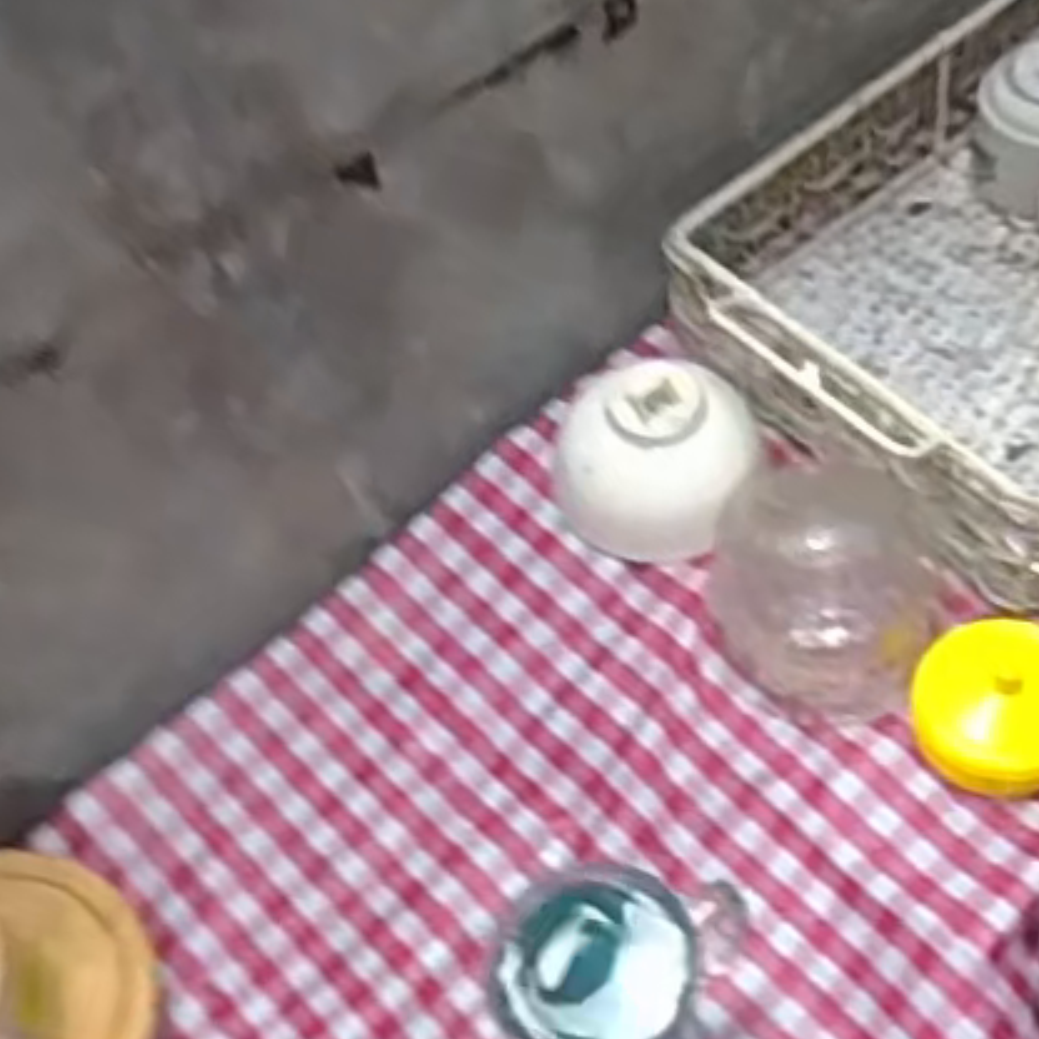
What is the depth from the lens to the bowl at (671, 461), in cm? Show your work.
Edge pixels: (553, 461), (762, 461)
Actual size across the line of sight ~ 10.4 cm
Size in pixels = 762 - 553 = 209 px
Focal length ~ 1440 px
Depth = focal length * actual size / size in pixels = 1440 * 10.4 / 209 = 71.7 cm
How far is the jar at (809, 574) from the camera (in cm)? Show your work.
Edge pixels: (827, 460), (827, 721)
Actual size across the line of sight ~ 12.2 cm
Size in pixels = 721 - 460 = 261 px
Depth = focal length * actual size / size in pixels = 1440 * 12.2 / 261 = 67.3 cm
